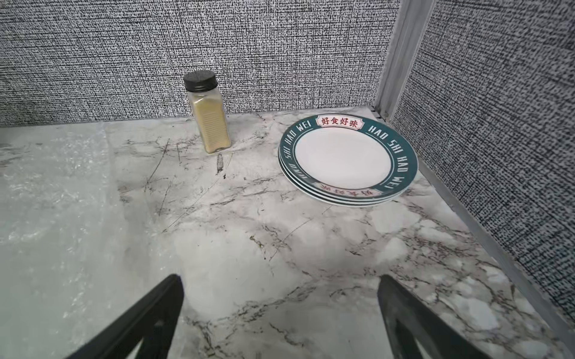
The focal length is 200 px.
To place the small jar at the top plate located at 344,153, the robot would have to move it horizontally to the right in the image.
The vertical direction in the picture that takes the small jar to the top plate located at 344,153 is down.
